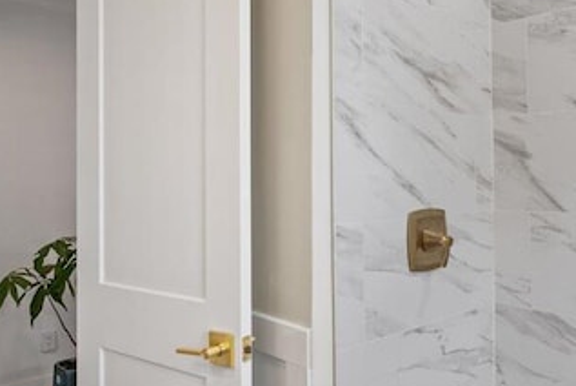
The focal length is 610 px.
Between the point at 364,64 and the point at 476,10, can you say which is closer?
the point at 364,64

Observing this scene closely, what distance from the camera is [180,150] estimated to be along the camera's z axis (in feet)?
5.18

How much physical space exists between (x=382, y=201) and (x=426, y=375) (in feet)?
1.69

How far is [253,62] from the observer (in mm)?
1650

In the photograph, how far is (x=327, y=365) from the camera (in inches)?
57.0

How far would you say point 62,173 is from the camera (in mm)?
4153

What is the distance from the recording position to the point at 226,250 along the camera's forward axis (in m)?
1.44

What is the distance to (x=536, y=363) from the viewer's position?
1756 mm

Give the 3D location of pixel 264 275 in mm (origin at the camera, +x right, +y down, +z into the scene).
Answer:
(-57, 215, 1596)

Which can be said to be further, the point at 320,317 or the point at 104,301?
the point at 104,301

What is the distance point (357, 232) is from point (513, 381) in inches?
30.9

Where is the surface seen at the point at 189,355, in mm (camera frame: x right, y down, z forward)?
(-233, 396, 1515)

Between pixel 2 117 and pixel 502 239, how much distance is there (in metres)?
3.23

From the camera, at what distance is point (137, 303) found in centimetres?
170

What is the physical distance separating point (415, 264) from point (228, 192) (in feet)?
1.79

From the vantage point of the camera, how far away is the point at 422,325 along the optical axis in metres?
1.65

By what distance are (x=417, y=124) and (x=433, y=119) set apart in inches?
2.7

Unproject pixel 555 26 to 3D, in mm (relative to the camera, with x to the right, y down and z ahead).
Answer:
(767, -477, 1690)

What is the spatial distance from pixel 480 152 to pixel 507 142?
0.29 feet

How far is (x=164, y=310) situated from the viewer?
161cm
